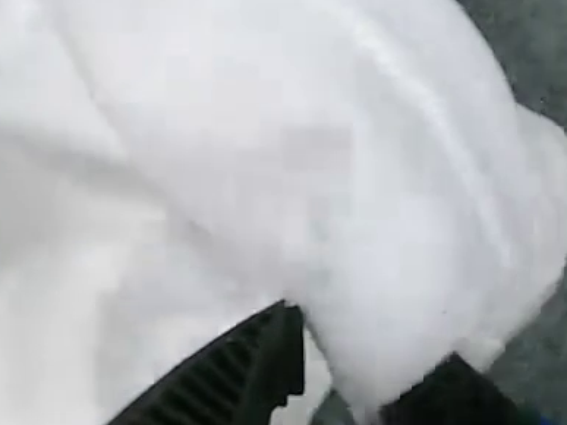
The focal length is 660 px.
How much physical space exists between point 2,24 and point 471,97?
0.310 feet

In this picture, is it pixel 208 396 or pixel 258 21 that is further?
pixel 258 21

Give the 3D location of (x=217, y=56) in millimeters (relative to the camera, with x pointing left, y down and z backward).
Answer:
(13, -32, -138)

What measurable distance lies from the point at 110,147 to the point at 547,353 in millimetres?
116

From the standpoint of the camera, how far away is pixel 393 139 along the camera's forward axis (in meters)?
0.14

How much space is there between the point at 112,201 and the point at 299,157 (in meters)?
0.04

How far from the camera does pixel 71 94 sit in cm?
13.9

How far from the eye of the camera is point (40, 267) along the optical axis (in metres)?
0.15

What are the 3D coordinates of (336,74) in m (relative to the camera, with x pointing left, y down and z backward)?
(-0.011, -0.028, -0.137)

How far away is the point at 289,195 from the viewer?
14.2 cm

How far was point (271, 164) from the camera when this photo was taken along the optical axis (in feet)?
0.46

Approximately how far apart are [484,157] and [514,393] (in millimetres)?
66

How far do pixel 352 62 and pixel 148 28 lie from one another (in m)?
0.04

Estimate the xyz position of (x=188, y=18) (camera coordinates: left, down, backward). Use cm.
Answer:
(1.9, -3.9, -13.6)

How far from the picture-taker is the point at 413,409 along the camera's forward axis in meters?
0.10

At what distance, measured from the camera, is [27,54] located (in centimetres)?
13.8

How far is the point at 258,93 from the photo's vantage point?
13.9cm

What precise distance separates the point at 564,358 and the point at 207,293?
3.61 inches

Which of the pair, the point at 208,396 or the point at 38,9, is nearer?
the point at 208,396

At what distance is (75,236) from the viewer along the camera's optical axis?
15.1 centimetres

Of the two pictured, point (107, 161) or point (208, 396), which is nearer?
point (208, 396)
